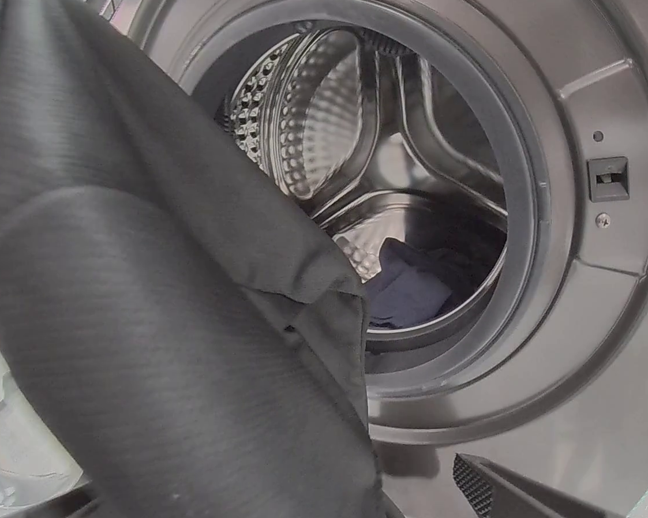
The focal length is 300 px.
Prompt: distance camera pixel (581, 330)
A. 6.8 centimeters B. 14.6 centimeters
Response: B

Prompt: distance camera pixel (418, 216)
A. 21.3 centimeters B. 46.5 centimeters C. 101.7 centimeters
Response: B

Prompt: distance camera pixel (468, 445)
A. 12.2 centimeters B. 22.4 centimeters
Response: B

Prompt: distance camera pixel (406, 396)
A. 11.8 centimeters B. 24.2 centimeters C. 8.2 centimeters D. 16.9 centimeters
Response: B

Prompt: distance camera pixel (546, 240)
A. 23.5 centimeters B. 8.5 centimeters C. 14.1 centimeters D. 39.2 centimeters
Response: C

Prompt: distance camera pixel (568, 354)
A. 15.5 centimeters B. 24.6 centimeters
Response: A

